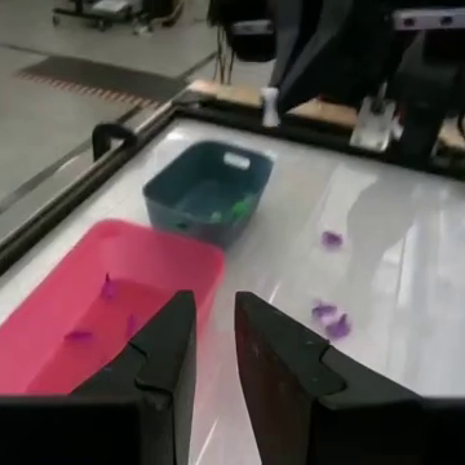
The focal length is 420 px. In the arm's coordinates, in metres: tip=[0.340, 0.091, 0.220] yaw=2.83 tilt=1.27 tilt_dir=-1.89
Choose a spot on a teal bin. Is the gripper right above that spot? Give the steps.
Teal bin: at (208, 190)
Going straight down, the gripper lands: below the image
Error right in the image: about 0.030 m
Error up in the image: about 0.382 m
Image right, in the arm's axes = (cos(yaw), sin(yaw)) = (cos(2.83), sin(2.83)) = (-0.952, 0.307)
Image up, in the arm's axes = (-sin(yaw), cos(yaw)) = (-0.307, -0.952)
Move = error right * image right + error up * image up = 0.030 * (-0.952, 0.307) + 0.382 * (-0.307, -0.952) = (-0.146, -0.354) m
Target = tip + move = (0.340, 0.091) + (-0.146, -0.354) = (0.194, -0.263) m
Length of the move = sqrt((-0.146)^2 + (-0.354)^2) = 0.383 m
Lined up (within 0.02 m)? 0.383 >= 0.02, so no
